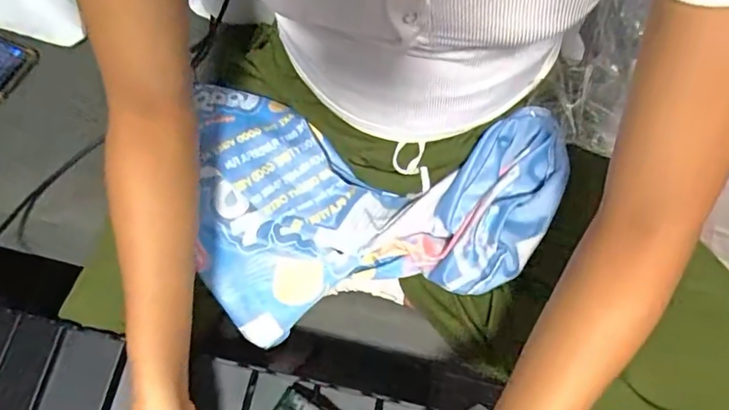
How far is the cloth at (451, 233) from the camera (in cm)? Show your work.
Opposite edges: (200, 188), (565, 188)
True size ≈ 37.7 cm
Size in the image = 565 - 200 = 365 px
Focal length ≈ 520 px
Distance from the camera = focal length × true size / size in the image = 520 × 37.7 / 365 = 53.7 cm
